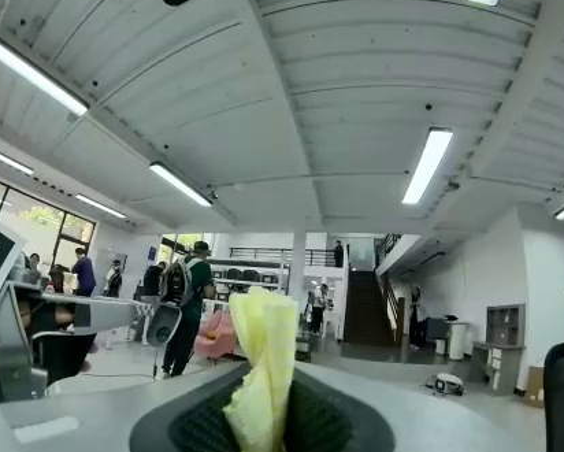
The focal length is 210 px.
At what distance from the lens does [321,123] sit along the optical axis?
2056 millimetres

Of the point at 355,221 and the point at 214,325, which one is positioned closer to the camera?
the point at 214,325

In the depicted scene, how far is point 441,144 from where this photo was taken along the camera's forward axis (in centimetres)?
150.1

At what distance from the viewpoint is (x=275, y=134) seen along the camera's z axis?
226.1 centimetres

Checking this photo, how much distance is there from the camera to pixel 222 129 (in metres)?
2.222

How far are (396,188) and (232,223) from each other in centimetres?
318.8

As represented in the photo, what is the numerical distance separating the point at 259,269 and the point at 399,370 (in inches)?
122.01

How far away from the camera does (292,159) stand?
2615mm

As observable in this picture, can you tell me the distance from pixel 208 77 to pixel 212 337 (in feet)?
10.854

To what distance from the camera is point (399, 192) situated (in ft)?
9.567

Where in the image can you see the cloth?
(264, 365)

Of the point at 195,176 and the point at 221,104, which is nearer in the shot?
the point at 221,104

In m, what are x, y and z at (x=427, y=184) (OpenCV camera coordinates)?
(1.559, -0.489, 2.009)

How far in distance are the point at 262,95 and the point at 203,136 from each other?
91.8cm

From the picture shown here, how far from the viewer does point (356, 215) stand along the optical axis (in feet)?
12.546

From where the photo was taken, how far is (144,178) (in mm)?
3057

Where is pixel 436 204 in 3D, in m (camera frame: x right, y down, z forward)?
(2.507, -0.417, 3.013)

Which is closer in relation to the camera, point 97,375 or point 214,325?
point 97,375
